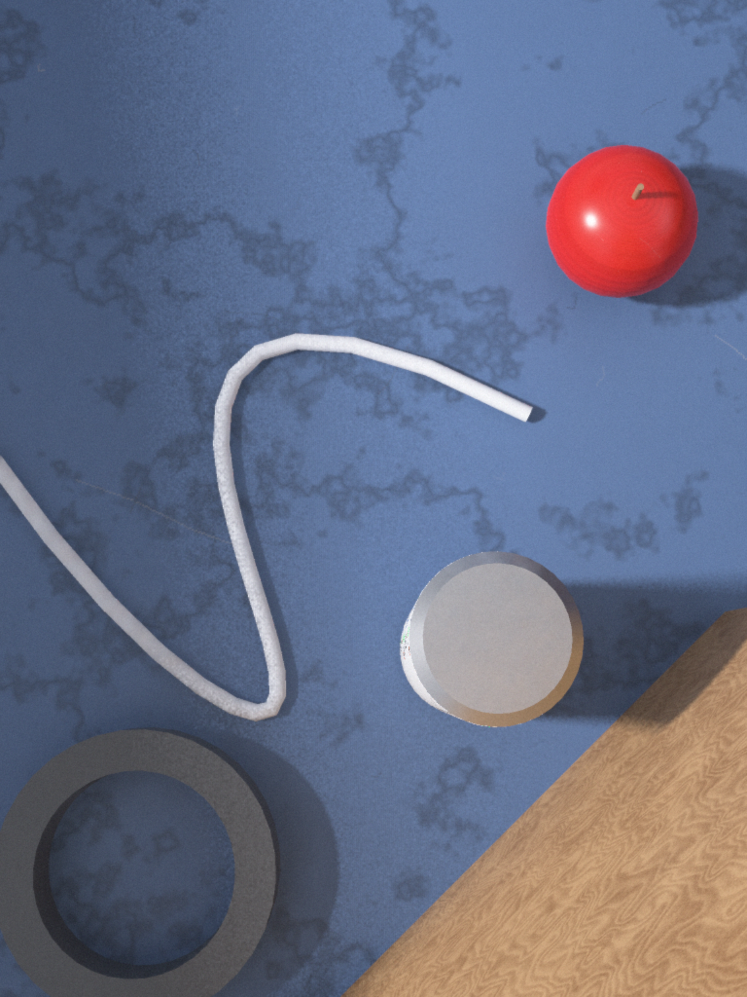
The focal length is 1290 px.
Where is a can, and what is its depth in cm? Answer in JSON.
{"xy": [493, 640], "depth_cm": 38.7}
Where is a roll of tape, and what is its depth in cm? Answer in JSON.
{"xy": [37, 907], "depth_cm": 48.3}
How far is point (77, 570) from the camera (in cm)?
51.8
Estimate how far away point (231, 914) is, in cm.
48.2
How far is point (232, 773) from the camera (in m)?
0.490
